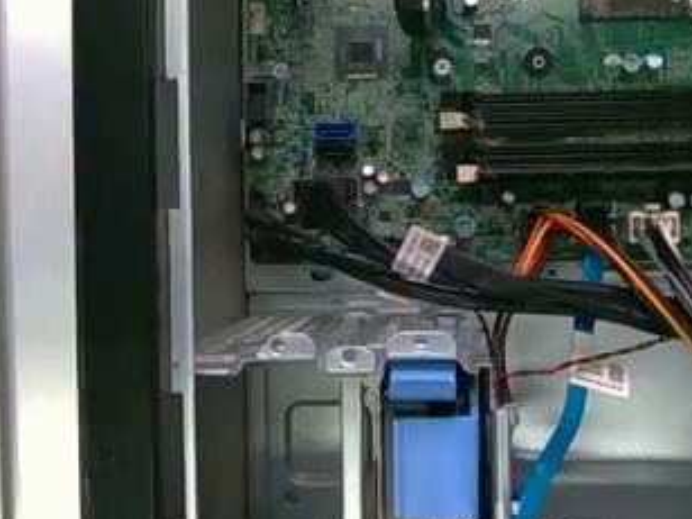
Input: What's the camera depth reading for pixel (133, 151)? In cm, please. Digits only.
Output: 21.4
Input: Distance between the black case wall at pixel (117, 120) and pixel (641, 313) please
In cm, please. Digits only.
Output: 19.0
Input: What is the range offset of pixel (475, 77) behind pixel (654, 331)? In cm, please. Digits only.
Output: 5.2
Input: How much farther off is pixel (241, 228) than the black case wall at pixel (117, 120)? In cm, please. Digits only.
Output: 14.4
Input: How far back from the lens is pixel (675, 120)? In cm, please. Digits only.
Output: 34.4
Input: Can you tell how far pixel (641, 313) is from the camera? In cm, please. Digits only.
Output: 30.7
